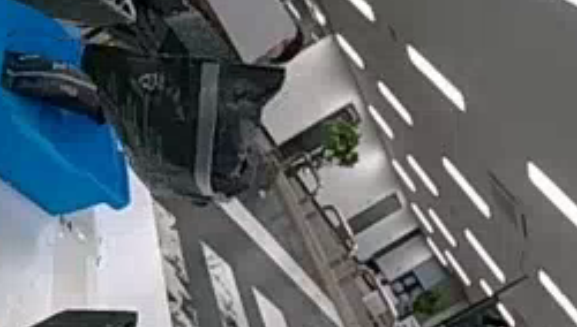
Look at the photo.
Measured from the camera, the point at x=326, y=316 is 625.2 cm away.
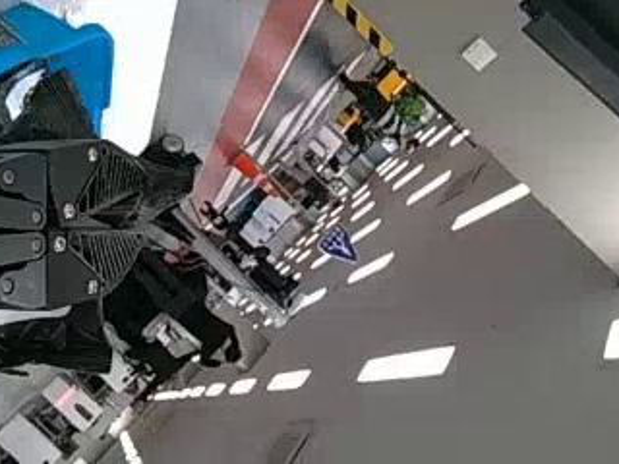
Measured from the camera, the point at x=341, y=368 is 471.3 cm away.
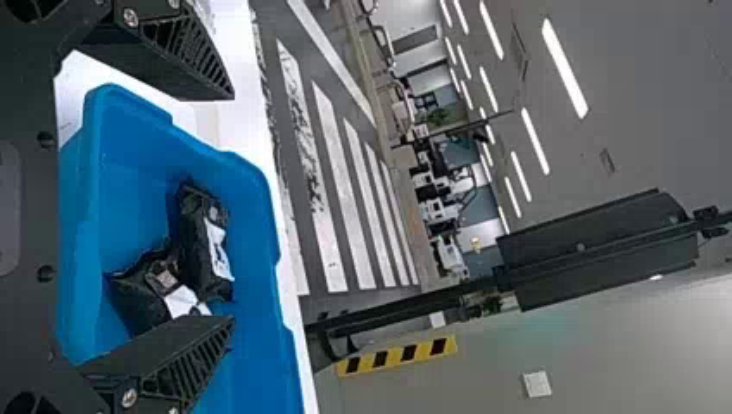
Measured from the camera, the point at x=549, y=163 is 607.5 cm away.
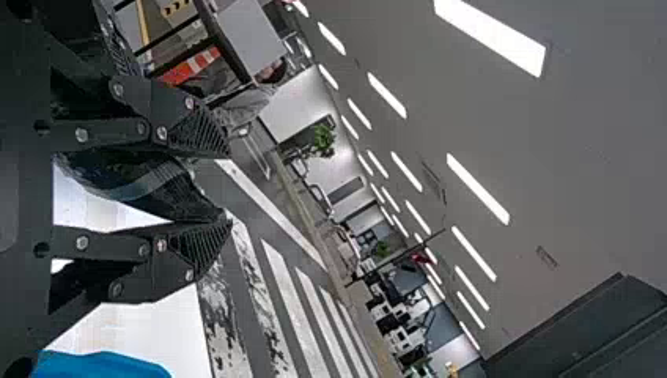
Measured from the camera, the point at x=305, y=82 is 913.1 cm away.
